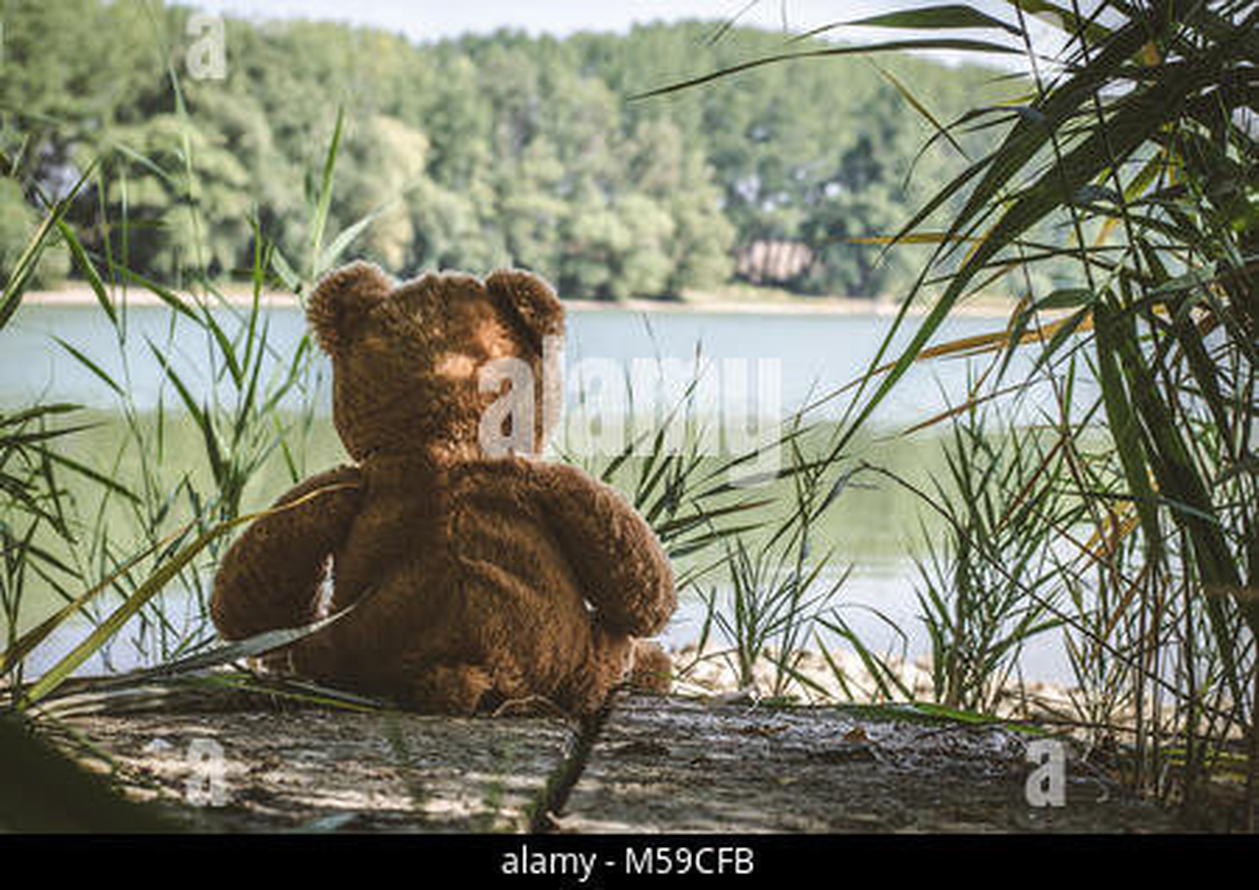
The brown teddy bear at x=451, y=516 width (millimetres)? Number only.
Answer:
330
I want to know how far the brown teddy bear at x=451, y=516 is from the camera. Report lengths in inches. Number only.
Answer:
49.7
